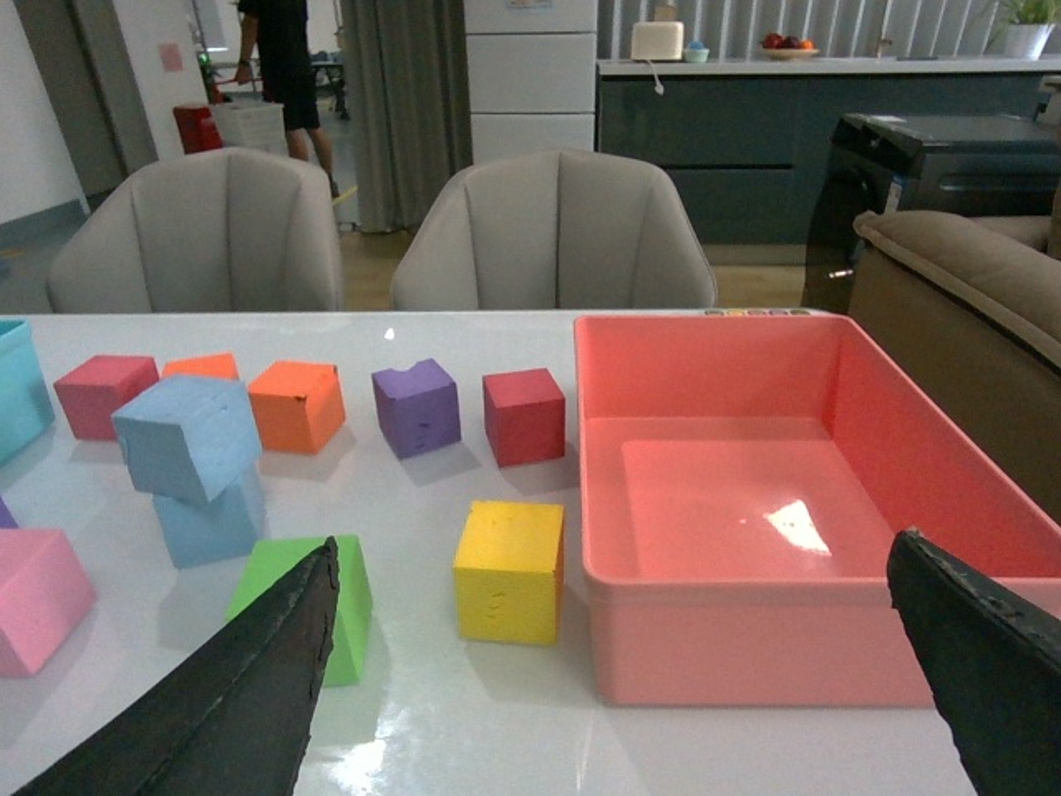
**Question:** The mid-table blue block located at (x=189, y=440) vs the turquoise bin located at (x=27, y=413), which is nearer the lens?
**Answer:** The mid-table blue block.

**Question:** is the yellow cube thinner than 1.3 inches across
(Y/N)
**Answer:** N.

